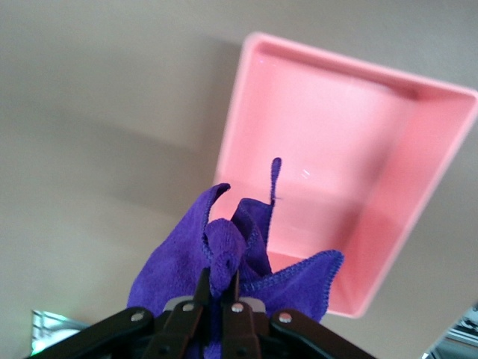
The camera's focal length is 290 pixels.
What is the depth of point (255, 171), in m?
0.43
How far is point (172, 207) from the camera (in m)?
0.47
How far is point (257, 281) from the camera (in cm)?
15.2
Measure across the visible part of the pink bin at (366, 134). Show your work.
True size ≈ 24.5 cm
Opposite edges: (220, 152), (423, 207)
Size in pixels = √((423 - 220)² + (207 - 152)²) = 210 px
